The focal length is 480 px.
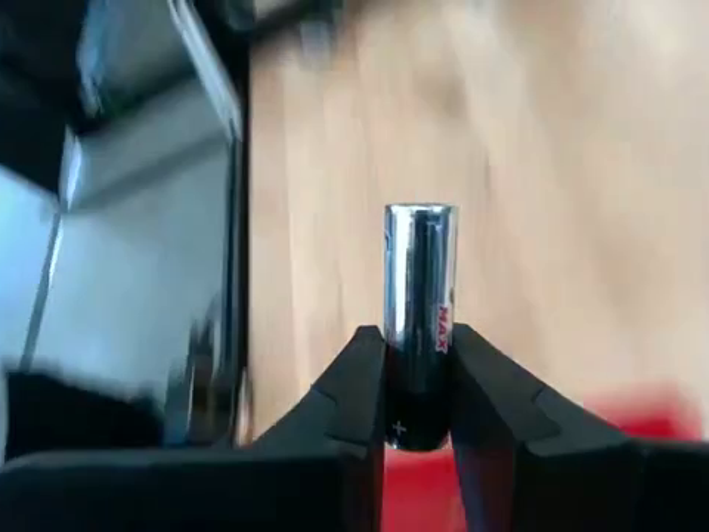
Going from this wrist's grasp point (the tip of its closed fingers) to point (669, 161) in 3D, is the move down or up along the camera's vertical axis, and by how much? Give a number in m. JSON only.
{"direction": "up", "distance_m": 0.090}

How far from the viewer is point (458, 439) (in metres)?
0.09

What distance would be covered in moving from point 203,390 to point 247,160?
0.27 m

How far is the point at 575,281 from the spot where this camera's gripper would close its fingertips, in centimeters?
25.1

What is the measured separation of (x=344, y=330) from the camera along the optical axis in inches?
15.20

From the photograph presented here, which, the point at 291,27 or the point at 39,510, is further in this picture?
the point at 291,27

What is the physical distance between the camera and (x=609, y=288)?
308 millimetres

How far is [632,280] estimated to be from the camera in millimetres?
304

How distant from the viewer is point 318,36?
0.56 m

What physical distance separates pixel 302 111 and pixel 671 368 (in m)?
0.42

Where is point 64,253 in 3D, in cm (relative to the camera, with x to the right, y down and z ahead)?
(-124.4, -5.4, 208.5)

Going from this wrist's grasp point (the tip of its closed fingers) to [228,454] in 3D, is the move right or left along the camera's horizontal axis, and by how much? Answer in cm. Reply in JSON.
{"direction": "left", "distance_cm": 2.3}

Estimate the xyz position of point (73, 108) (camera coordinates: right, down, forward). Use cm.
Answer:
(-37.4, -20.9, 64.4)

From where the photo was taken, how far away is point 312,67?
0.55 m

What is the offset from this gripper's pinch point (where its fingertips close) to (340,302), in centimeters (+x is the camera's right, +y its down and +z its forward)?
(-2.5, 1.2, 29.0)

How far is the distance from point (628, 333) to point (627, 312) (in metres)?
0.01

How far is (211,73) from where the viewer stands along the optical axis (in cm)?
54.4

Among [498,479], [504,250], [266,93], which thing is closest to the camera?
[498,479]

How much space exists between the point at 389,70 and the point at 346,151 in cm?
10.2

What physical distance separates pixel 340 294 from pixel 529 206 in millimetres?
166

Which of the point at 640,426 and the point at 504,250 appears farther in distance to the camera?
the point at 504,250

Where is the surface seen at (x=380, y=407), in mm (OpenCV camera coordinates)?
(4, 20, 69)

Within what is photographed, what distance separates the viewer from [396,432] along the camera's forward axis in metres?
0.09

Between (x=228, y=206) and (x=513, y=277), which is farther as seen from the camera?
(x=228, y=206)

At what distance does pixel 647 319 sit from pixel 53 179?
2.60m

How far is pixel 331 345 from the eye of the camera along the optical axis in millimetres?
386

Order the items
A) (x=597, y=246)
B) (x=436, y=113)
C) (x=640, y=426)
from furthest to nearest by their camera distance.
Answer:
(x=436, y=113) → (x=597, y=246) → (x=640, y=426)
